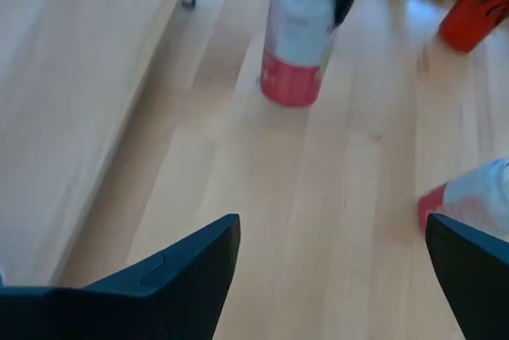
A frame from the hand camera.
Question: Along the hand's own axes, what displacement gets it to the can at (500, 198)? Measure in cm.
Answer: right by 15.0 / down by 4.7 / forward by 12.6

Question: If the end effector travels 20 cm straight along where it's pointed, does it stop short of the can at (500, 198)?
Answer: no

